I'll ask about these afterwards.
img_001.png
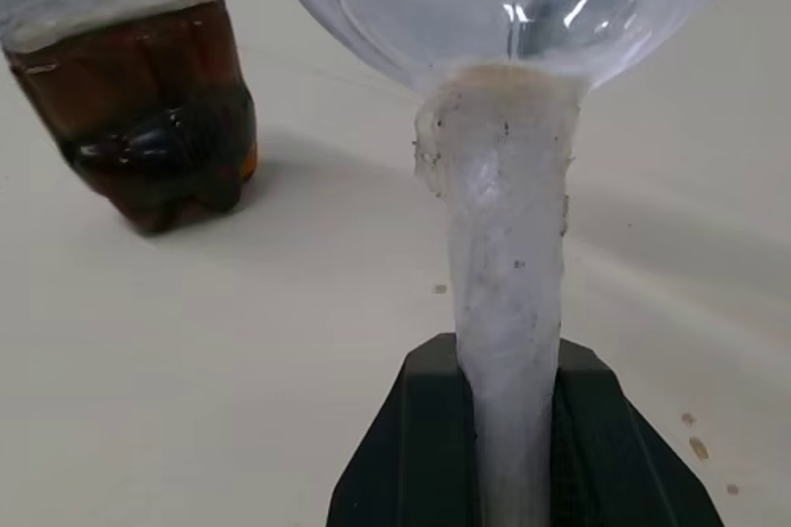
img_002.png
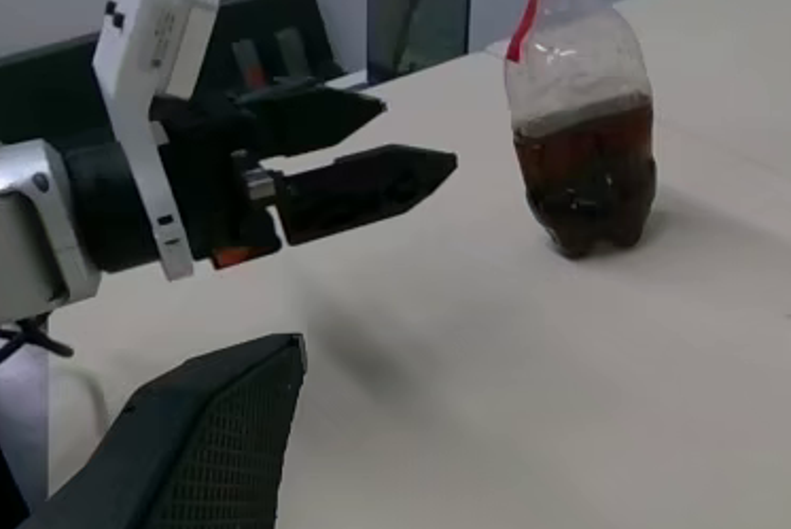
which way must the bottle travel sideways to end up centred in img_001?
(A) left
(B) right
B

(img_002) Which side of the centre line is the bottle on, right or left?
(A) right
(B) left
A

